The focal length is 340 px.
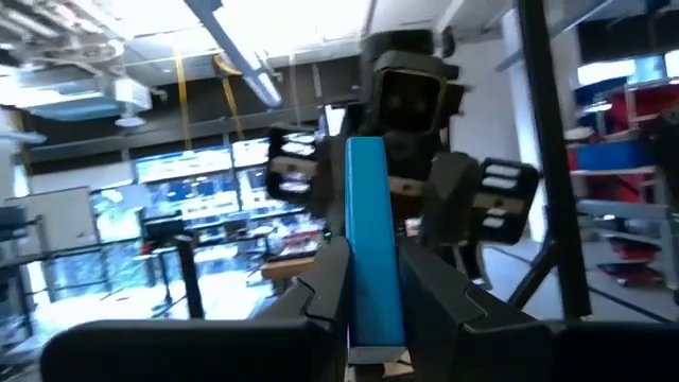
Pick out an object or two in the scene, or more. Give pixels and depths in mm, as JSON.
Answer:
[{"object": "blue block", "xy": [371, 239], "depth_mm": 103}]

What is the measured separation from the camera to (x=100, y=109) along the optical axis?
170.13 inches

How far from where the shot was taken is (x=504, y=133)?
422.6 cm

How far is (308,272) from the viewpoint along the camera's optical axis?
0.261ft

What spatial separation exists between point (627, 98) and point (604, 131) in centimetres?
37.7

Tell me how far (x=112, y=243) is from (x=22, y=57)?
2.111m

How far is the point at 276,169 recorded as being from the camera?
23.8cm

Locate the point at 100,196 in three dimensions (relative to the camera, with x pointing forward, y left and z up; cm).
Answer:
(416.4, 296.2, -2.6)

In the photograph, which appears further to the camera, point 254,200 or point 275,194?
point 254,200

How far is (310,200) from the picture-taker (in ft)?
0.782

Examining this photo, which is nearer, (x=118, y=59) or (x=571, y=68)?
(x=118, y=59)

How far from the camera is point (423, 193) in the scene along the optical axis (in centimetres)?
22.1

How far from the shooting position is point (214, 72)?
4.371 meters

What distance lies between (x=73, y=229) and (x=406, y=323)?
5008 millimetres

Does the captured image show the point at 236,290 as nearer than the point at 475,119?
Yes

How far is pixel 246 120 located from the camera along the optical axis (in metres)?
4.432

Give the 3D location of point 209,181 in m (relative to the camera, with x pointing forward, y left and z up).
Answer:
(4.292, 1.662, 0.159)

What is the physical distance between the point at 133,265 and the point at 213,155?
5.350ft
